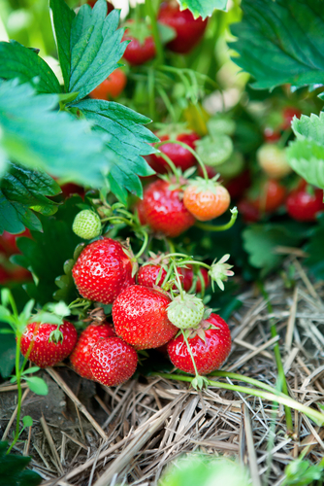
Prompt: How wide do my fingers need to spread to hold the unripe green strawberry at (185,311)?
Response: 18 millimeters

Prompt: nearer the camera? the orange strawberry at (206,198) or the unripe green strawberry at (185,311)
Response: the unripe green strawberry

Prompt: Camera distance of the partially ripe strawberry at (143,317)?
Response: 258 millimeters

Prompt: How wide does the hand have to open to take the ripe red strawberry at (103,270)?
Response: 32 millimeters

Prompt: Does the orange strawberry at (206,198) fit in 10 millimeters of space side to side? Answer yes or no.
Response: no

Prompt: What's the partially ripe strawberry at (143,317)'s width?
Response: 32 millimeters

